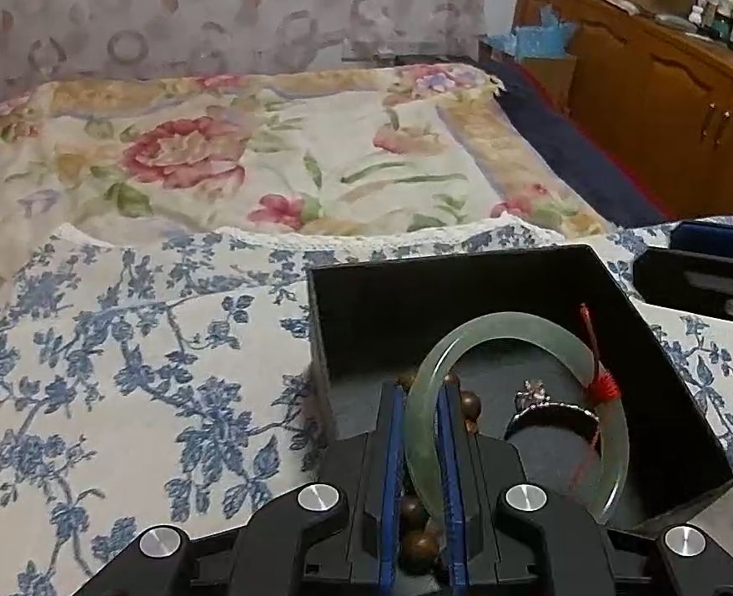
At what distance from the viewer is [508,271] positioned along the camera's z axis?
217 millimetres

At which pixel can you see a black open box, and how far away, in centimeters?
[464,295], 21.9 centimeters

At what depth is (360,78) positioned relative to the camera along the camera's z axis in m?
1.219

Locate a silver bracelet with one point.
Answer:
(555, 416)

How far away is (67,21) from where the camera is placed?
1.443 meters

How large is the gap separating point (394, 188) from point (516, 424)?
2.293 ft

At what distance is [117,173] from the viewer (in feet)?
2.824

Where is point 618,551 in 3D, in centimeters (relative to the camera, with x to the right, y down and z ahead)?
(3.9, 4.2, 6.9)

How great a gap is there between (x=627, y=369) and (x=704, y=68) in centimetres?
142.8

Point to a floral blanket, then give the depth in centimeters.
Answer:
(272, 154), 93.6 centimeters

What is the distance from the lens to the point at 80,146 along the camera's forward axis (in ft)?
2.989

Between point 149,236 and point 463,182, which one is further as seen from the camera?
point 463,182

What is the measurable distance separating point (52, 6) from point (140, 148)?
43.64 inches

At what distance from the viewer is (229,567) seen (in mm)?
73

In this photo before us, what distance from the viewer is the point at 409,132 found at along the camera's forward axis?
102.4 centimetres

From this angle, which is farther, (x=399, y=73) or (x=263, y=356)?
(x=399, y=73)

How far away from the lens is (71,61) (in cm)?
155.5

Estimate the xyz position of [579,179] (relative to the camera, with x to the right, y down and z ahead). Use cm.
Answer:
(41.3, -23.0, 92.4)

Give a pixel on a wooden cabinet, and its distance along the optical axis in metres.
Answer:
(714, 103), 1.120 metres

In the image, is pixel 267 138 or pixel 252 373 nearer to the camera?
pixel 252 373

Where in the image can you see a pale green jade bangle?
(505, 328)

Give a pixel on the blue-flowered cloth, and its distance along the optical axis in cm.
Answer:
(88, 412), 20.8 cm

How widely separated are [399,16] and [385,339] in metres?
1.951
